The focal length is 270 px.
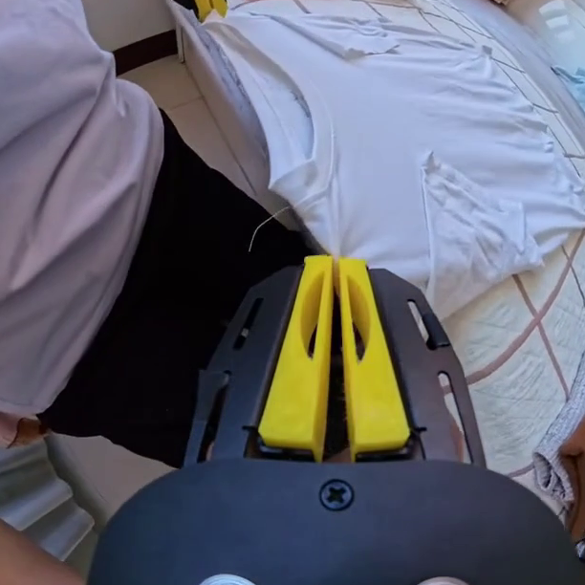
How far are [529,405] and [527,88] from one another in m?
0.903

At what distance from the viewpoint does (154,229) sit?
0.267 m

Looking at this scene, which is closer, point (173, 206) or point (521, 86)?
point (173, 206)

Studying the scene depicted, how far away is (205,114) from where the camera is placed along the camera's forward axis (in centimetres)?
92.3

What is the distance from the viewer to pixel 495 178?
0.977 feet

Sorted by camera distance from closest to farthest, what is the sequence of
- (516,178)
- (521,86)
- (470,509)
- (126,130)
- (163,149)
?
(470,509)
(126,130)
(163,149)
(516,178)
(521,86)

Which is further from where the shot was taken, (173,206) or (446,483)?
(173,206)

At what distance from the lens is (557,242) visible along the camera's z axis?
12.17 inches

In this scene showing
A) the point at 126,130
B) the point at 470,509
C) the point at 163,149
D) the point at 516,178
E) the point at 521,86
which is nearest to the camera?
the point at 470,509

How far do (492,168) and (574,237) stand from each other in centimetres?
27.2

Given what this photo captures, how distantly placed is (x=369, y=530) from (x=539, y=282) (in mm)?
421

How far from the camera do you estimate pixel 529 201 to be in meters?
0.311

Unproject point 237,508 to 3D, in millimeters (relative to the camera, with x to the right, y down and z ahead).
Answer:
(-14, 44, 45)

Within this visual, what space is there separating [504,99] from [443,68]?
0.217 meters

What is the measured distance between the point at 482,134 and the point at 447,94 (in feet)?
0.292

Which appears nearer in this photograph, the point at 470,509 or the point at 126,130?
the point at 470,509

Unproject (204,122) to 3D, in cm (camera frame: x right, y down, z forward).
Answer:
(-37.0, -65.2, 91.5)

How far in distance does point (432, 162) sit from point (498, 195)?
12.6 cm

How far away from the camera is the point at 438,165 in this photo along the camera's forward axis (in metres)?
0.272

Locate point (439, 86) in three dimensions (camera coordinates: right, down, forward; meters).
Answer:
(0.221, -0.341, 0.315)

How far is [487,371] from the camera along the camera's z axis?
0.253 meters

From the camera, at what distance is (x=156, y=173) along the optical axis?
0.260m

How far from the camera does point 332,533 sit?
0.039m
